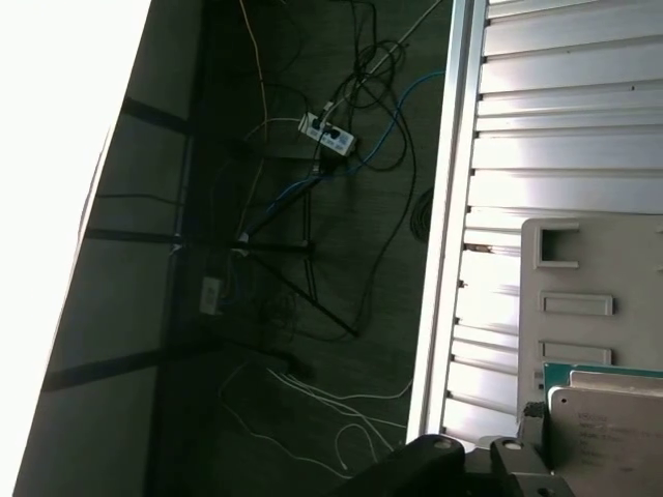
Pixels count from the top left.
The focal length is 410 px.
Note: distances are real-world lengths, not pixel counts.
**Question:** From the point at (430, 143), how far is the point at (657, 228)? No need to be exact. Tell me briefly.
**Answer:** ~839 millimetres

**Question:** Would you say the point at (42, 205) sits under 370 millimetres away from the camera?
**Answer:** Yes

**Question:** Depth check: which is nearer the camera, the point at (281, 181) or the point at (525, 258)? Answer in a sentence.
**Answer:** The nearer one is the point at (525, 258).

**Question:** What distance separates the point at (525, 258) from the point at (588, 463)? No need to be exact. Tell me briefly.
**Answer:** Somewhere around 187 millimetres.

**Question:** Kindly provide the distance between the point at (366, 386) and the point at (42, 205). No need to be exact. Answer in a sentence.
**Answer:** It's about 985 millimetres.

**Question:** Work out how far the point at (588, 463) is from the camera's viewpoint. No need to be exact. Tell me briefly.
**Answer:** Maybe 128 millimetres.

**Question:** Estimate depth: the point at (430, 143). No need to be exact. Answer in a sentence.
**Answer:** It's about 1061 millimetres away.

